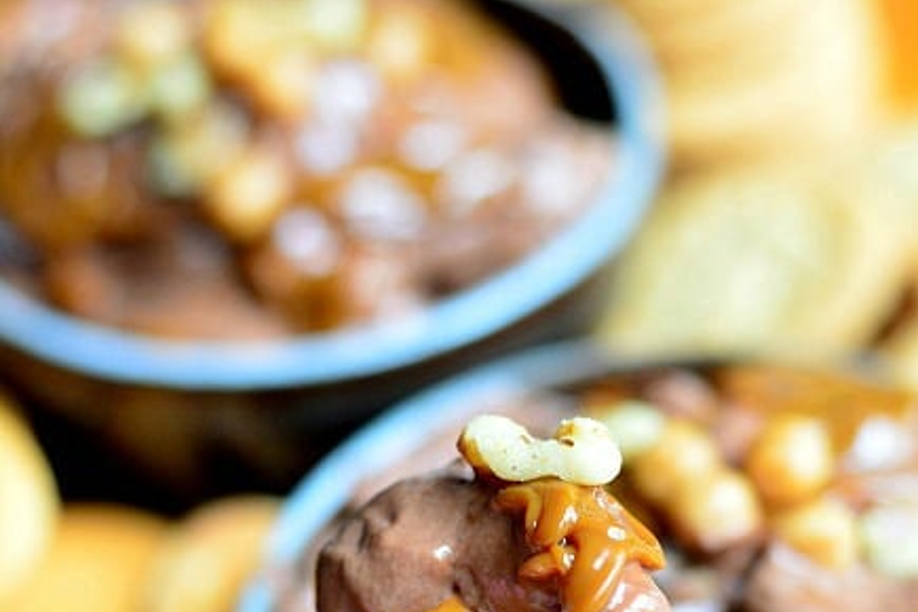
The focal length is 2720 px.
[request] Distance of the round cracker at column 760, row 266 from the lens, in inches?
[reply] 19.9
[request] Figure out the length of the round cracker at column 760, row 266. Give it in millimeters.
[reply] 53
